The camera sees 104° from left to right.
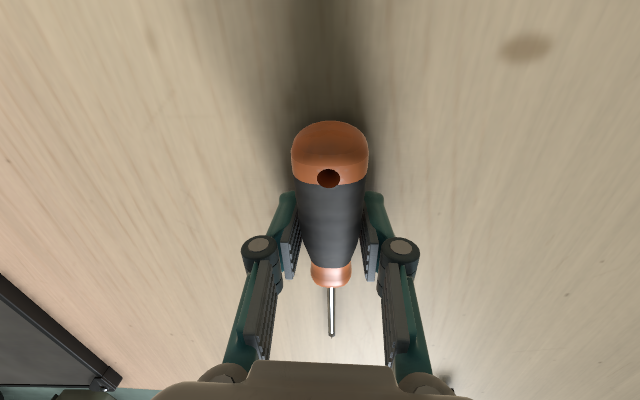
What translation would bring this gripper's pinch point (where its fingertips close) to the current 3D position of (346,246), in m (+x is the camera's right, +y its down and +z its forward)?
(0.007, 0.010, -0.012)

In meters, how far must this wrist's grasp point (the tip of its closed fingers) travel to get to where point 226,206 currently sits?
0.07

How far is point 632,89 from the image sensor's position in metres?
0.11

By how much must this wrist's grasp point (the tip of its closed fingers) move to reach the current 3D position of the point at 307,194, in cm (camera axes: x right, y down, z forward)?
(-1.1, -1.5, -3.2)

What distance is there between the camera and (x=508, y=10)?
10.1cm

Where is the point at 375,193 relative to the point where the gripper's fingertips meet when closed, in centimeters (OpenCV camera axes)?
(2.4, -1.6, 0.1)

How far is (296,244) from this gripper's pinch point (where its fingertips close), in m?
0.02

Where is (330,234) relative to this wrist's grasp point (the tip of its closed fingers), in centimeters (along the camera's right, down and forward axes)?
(-0.1, 0.3, -1.8)

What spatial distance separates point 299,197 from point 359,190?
0.03 meters

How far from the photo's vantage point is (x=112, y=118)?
0.14m

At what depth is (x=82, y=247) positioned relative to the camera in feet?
0.63

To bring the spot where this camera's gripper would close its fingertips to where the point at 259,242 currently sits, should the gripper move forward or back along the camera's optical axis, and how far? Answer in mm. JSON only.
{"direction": "back", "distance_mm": 32}

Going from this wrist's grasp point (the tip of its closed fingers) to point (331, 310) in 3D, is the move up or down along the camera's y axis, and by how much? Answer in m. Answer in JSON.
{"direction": "down", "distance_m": 0.072}

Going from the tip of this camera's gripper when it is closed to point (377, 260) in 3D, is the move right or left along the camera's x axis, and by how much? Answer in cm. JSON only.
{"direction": "right", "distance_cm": 2.1}

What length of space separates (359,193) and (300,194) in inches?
0.98

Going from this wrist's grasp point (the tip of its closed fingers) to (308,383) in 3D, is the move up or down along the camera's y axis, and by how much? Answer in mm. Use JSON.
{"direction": "down", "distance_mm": 26}

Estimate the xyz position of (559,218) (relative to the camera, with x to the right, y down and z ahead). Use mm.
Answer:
(145, 11, 151)

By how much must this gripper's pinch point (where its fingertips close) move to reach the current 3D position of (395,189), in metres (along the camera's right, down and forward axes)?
(0.039, -0.019, 0.012)

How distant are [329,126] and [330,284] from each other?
9.4cm

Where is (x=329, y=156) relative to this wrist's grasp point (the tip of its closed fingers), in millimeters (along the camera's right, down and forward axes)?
(-2, -29, -44)
